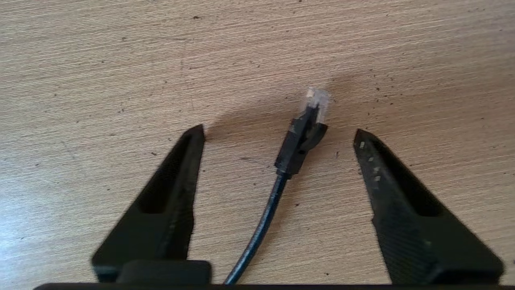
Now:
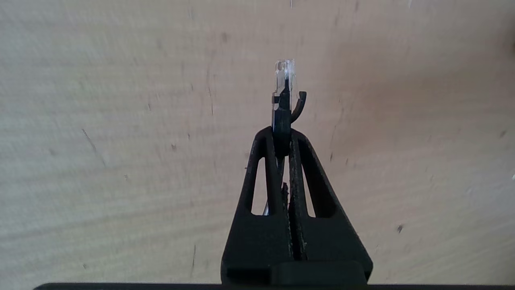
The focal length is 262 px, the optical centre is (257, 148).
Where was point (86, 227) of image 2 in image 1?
[88, 243]
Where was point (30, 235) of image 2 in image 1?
[41, 249]
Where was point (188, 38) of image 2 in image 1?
[164, 25]
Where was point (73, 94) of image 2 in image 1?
[58, 105]
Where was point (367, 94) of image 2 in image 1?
[435, 60]
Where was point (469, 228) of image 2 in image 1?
out of view
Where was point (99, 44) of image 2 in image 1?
[74, 49]
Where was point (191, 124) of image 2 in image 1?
[182, 126]
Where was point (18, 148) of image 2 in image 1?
[21, 163]
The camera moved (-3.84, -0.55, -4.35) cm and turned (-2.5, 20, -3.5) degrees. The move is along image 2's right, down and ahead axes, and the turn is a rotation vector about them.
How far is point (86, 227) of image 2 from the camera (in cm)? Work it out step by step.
In image 1: (88, 243)
Lens distortion: small
With the camera's turn undone = (88, 243) rotated by (2.5, -20, 3.5) degrees = (-91, 247)
Parallax in x = -91 - 86 = -177 px
Pixels from centre = -91 - 257 = -348 px
Depth = (focal length × move right - pixels from centre × move ahead) / parallax = (262 × (-3.84) - (-348) × (-4.35)) / (-177) = (-1006.08 - 1513.8) / (-177) = -2519.88 / (-177) = 14.2 cm
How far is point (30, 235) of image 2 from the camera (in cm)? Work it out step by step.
In image 1: (41, 249)
Lens distortion: small
With the camera's turn undone = (41, 249) rotated by (2.5, -20, 3.5) degrees = (-190, 261)
Parallax in x = -190 - 30 = -220 px
Pixels from centre = -190 - 257 = -447 px
Depth = (focal length × move right - pixels from centre × move ahead) / parallax = (262 × (-3.84) - (-447) × (-4.35)) / (-220) = (-1006.08 - 1944.45) / (-220) = -2950.53 / (-220) = 13.4 cm
